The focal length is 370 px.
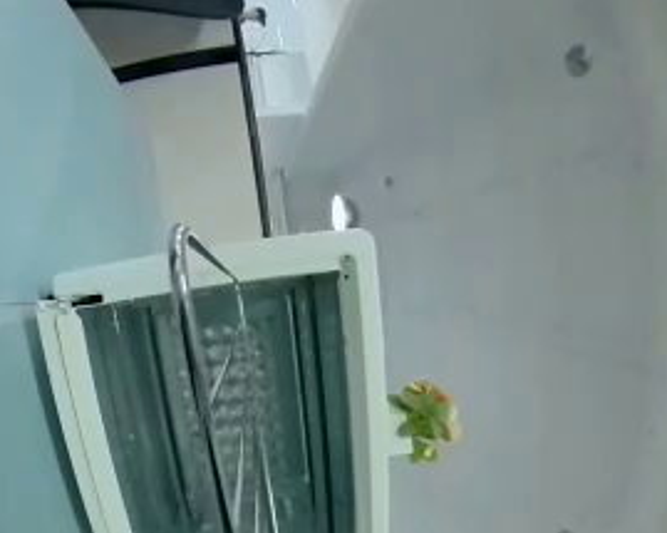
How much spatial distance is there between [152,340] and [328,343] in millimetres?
249

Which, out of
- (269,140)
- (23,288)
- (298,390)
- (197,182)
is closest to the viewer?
(23,288)

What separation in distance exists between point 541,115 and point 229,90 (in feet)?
10.046

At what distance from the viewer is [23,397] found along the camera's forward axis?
197 mm

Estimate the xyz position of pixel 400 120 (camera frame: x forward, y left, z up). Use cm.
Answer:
(441.3, -76.5, 165.2)

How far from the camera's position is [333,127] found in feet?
16.624

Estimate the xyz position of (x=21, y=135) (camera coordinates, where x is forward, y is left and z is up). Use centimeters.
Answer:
(26.4, 25.5, 13.4)

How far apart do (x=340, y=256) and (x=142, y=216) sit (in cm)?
51.0

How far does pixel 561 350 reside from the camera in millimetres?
3130

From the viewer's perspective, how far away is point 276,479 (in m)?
0.487

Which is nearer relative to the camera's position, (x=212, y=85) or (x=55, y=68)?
(x=55, y=68)

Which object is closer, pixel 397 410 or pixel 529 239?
pixel 397 410

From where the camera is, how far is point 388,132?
4669mm

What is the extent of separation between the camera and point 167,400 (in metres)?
0.437

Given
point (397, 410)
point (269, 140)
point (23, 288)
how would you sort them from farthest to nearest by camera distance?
point (269, 140)
point (397, 410)
point (23, 288)

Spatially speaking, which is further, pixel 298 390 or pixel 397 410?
pixel 298 390

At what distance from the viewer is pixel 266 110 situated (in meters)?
5.394

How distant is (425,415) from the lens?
0.419m

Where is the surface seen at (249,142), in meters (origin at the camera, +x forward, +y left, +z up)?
(0.894, 0.187, 0.297)

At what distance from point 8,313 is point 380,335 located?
27.9cm

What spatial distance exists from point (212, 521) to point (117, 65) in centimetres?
101.9

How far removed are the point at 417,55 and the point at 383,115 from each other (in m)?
1.005

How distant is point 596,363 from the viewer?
9.103 ft
